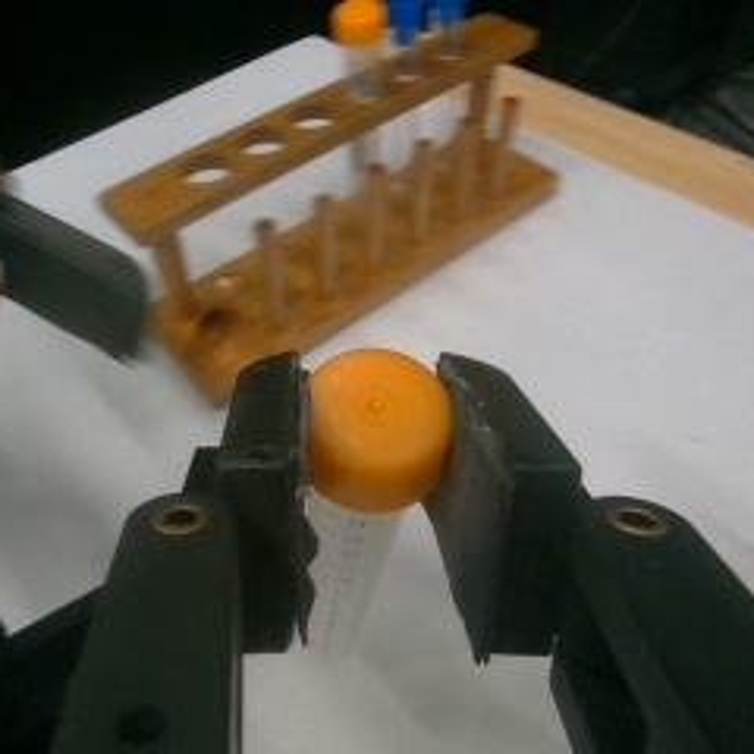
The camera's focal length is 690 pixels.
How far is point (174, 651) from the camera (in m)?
0.046
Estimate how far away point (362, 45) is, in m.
0.292
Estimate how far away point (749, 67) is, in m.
1.650
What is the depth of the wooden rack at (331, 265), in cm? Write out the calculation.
Physical size ≈ 19.2 cm
Edges: (165, 295), (514, 121)
Apparent size = √((514 - 165)² + (295 - 121)²) = 390 px
Depth = focal length · physical size / apparent size = 690 · 19.2 / 390 = 34.0 cm
